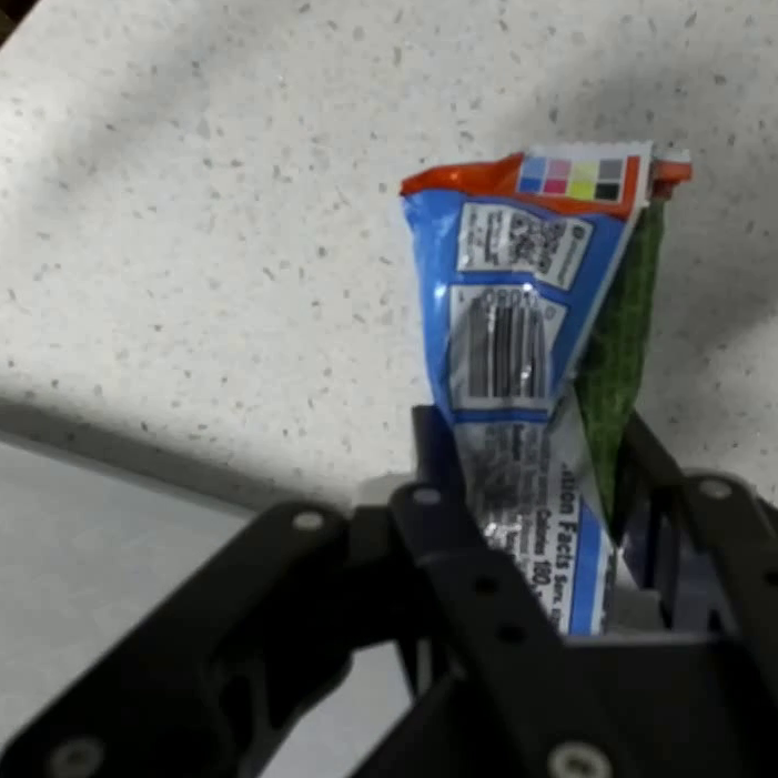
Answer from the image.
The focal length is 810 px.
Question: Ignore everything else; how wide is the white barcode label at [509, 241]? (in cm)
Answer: 1.0 centimeters

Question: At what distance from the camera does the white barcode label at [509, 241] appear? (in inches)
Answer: 5.5 inches

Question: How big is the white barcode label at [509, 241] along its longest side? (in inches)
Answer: 0.9 inches

